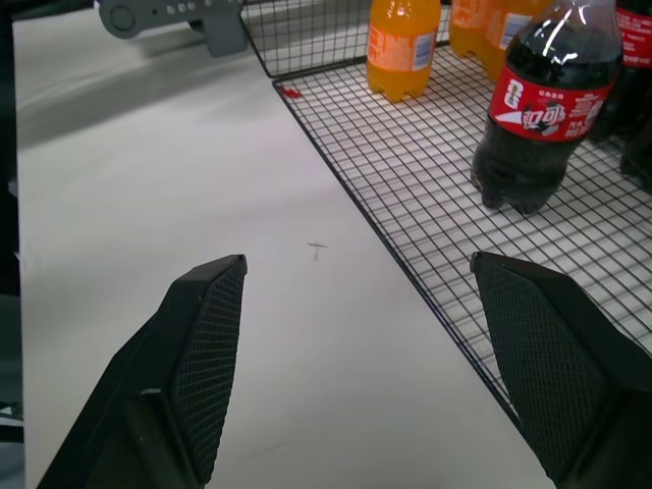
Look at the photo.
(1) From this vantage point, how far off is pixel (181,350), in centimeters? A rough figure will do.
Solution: 6 cm
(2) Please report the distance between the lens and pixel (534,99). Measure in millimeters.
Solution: 227 mm
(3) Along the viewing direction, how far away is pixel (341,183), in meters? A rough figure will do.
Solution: 0.31 m
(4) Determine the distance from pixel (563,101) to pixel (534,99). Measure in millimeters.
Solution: 15 mm
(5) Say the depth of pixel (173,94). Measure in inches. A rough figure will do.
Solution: 16 in
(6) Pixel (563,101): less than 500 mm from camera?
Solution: yes
